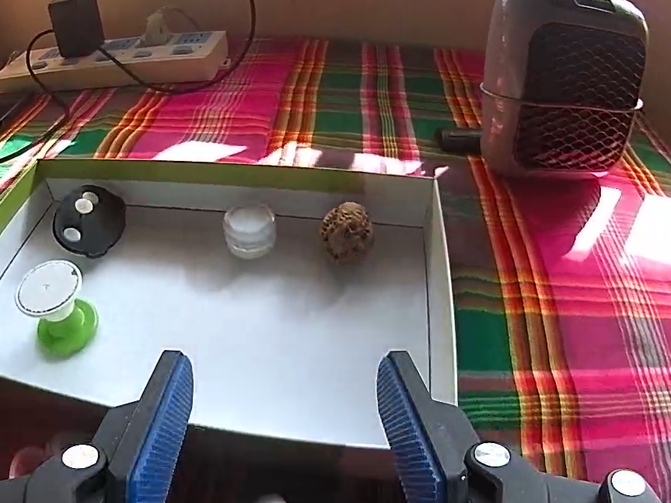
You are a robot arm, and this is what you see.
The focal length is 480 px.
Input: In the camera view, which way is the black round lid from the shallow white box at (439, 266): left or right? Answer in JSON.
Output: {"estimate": "left"}
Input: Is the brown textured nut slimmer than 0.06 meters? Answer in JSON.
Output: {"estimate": true}
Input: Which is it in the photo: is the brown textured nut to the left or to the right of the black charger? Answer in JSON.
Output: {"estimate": "right"}
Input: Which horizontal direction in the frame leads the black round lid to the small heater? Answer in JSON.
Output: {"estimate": "right"}
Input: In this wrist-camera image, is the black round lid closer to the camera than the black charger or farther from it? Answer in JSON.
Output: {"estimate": "closer"}
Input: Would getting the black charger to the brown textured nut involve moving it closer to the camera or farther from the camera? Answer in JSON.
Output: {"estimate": "closer"}
